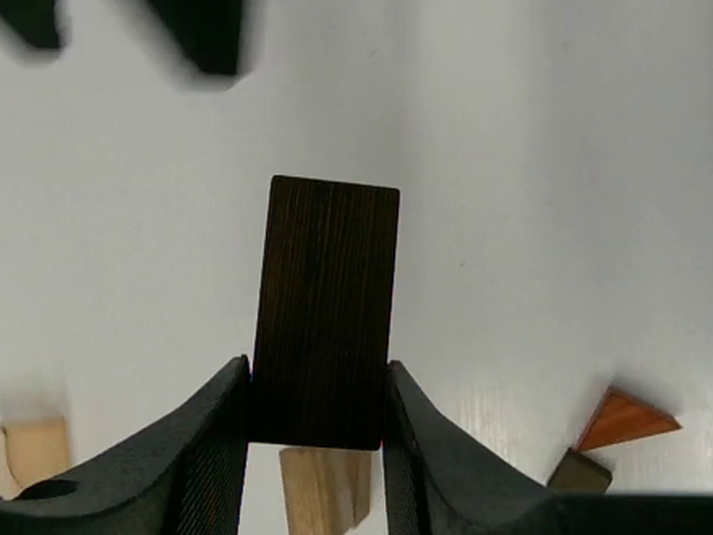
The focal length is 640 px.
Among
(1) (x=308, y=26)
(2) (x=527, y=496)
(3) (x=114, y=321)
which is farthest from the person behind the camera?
(3) (x=114, y=321)

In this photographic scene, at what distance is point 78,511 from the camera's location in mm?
60

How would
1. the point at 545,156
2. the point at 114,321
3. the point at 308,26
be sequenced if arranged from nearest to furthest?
the point at 545,156 < the point at 308,26 < the point at 114,321

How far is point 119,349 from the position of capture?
0.523 meters

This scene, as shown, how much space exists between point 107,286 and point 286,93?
0.220m

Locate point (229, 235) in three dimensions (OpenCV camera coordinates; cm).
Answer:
(-9.9, -2.4, 49.1)

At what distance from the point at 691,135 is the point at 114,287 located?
438 millimetres

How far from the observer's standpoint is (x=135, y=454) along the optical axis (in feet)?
0.286

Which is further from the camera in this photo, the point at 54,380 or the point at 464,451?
the point at 54,380

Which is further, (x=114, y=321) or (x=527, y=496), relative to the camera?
(x=114, y=321)

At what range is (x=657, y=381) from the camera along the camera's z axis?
387mm

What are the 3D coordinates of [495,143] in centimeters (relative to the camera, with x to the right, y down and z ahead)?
(9.1, -8.2, 42.6)

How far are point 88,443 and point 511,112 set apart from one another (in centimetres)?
43.0

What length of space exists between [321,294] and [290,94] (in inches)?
14.34

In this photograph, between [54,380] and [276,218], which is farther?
[54,380]

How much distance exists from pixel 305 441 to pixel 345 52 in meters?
0.380

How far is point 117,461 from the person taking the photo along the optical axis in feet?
0.277

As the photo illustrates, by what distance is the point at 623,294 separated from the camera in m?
0.396

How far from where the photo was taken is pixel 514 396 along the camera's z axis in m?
0.415

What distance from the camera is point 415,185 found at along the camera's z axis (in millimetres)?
443

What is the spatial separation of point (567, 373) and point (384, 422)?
0.303 m

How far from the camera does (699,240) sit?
1.256 ft

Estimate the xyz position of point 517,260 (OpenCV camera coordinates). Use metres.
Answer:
(0.105, -0.005, 0.418)
